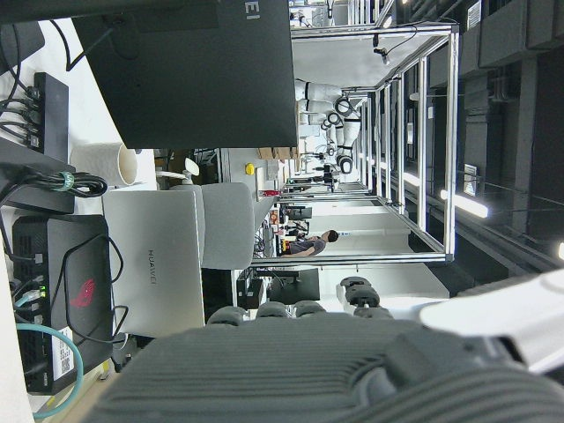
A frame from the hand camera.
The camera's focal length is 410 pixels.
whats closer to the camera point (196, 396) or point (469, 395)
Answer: point (469, 395)
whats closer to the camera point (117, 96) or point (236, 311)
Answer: point (236, 311)
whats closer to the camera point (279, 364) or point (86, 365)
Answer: point (279, 364)
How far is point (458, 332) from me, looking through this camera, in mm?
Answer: 103 millimetres
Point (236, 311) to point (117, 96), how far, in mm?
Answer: 657 millimetres
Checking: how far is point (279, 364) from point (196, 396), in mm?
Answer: 18 millimetres
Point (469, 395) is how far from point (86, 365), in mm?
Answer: 757 millimetres
